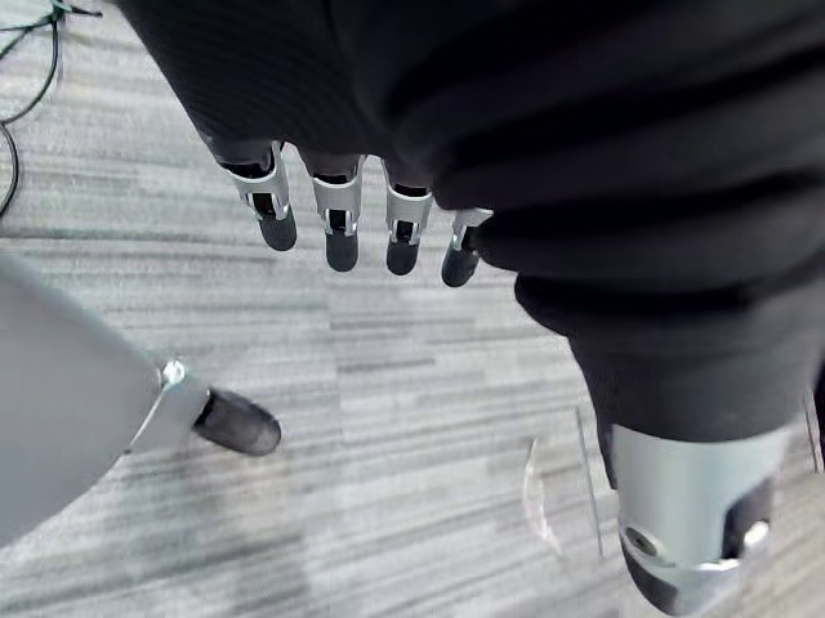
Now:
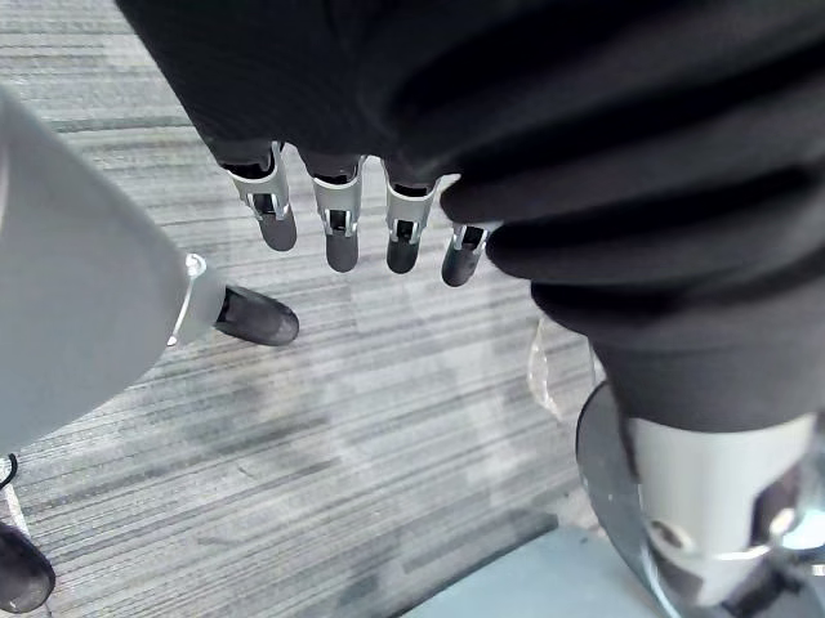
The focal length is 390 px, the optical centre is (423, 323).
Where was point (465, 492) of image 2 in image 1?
out of view
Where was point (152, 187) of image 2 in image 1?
[159, 293]
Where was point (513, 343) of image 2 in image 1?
[507, 462]
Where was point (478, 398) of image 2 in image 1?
[470, 522]
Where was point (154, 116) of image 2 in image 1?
[172, 233]
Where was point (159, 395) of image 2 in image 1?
[121, 499]
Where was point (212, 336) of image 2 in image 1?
[188, 440]
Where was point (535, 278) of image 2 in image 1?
on the gripper
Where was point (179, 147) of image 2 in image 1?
[192, 259]
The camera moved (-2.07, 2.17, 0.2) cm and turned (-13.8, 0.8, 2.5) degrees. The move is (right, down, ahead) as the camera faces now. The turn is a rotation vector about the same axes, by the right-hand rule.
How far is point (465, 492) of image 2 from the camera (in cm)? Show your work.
Match in image 1: out of view, so can't triangulate
Estimated depth ≈ 68.7 cm
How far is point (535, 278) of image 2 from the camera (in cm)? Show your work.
Match in image 1: it moves with the camera, so can't triangulate
Estimated depth ≈ 8.9 cm
